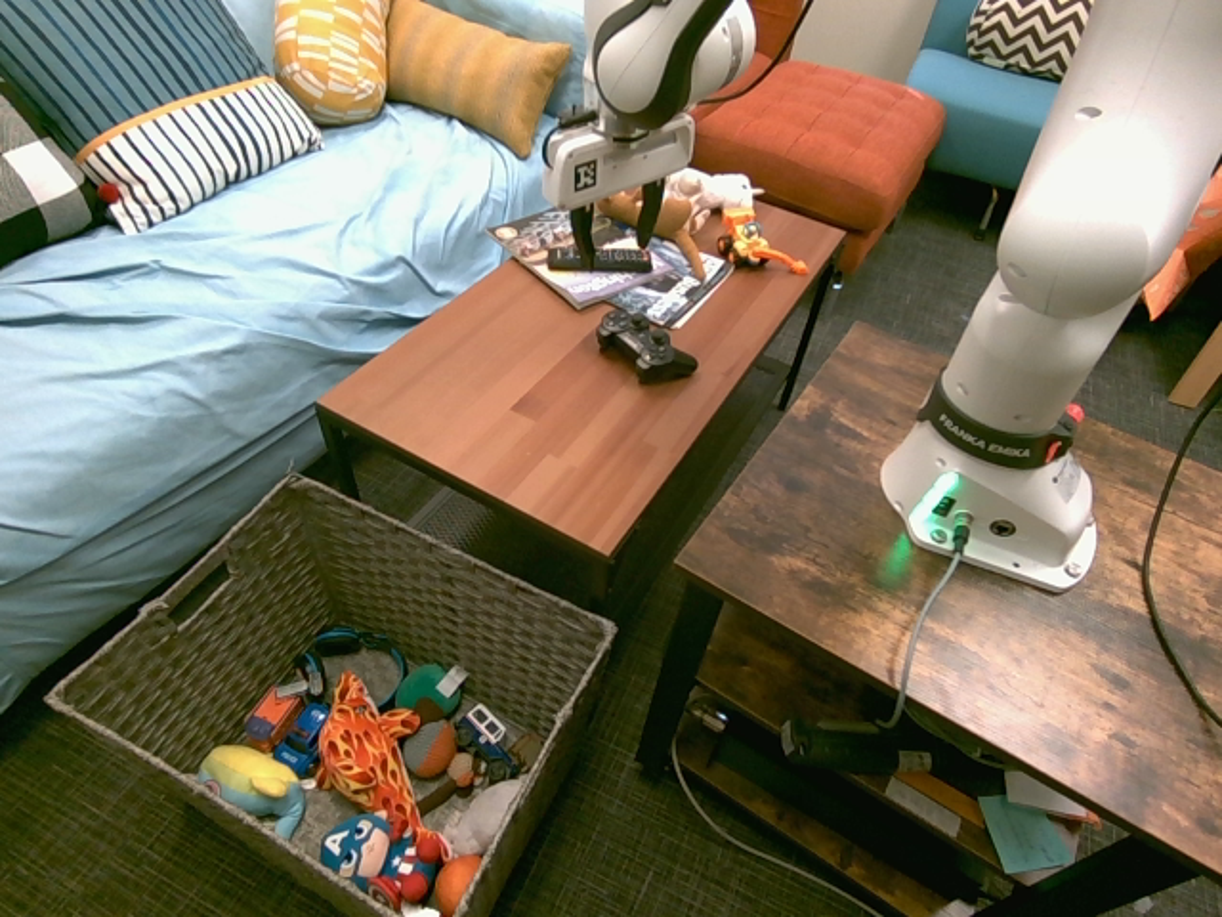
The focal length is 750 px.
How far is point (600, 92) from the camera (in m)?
0.69
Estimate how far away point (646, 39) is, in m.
0.64
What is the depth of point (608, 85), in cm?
67.9
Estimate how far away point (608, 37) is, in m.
0.67
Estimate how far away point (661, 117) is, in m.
0.69
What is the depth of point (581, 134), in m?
0.82
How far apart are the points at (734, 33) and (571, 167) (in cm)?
21.3
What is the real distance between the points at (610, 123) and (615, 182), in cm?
7.6
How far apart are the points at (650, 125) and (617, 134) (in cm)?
13.5
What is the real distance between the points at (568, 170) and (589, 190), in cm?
4.2
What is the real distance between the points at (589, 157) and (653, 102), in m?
0.17
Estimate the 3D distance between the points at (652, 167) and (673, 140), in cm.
4.0
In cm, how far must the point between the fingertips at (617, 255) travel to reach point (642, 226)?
4.9
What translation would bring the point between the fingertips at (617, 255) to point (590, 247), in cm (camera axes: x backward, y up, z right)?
5.1, -0.4, -3.3
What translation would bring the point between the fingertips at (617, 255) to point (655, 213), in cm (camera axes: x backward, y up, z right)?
1.9, 4.8, 4.9
